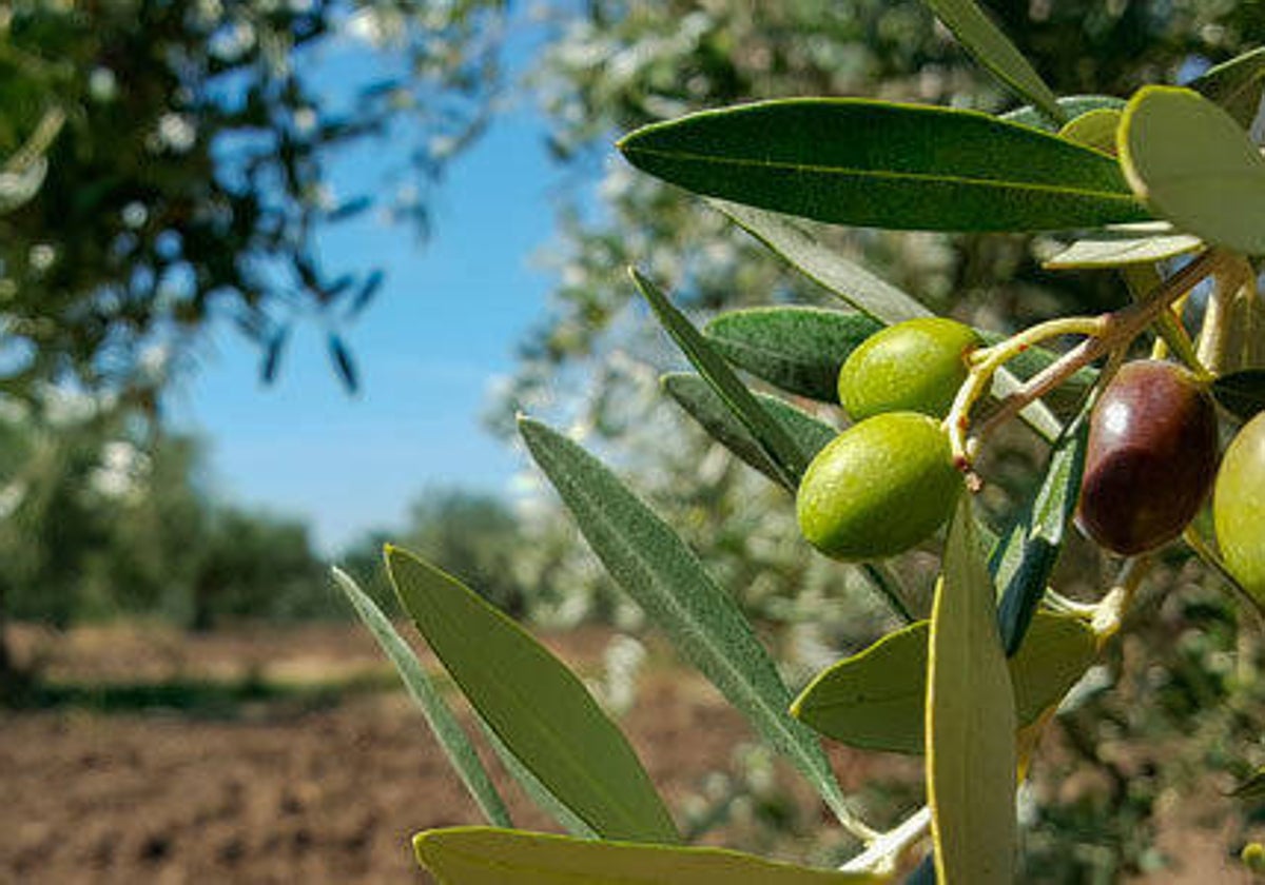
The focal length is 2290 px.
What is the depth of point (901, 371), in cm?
25.8
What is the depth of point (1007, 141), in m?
0.25
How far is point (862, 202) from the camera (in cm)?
24.9
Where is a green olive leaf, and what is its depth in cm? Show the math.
Location: (884, 166)
Edges: (622, 140), (1131, 194)
Apparent span = √((1131 − 622)² + (194 − 140)²) = 512 px
Actual span ≈ 5.5 cm
Distance from the camera = focal length × actual span ÷ apparent span = 2290 × 5.5 ÷ 512 = 24.6 cm
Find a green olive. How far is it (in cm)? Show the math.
Location: (878, 487)
Edges: (805, 537), (948, 440)
Apparent span = √((948 − 805)² + (537 − 440)²) = 173 px
Actual span ≈ 1.8 cm
Distance from the camera = focal length × actual span ÷ apparent span = 2290 × 1.8 ÷ 173 = 23.8 cm
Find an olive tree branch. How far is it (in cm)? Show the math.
Location: (1102, 340)
Edges: (962, 447), (1219, 254)
Apparent span = √((1219 − 962)² + (447 − 254)²) = 321 px
Actual span ≈ 3.6 cm
Distance from the camera = focal length × actual span ÷ apparent span = 2290 × 3.6 ÷ 321 = 25.7 cm
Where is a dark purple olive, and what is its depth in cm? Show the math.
Location: (1147, 457)
Edges: (1122, 554), (1172, 365)
Apparent span = √((1172 − 1122)² + (554 − 365)²) = 196 px
Actual span ≈ 2.3 cm
Distance from the camera = focal length × actual span ÷ apparent span = 2290 × 2.3 ÷ 196 = 26.9 cm
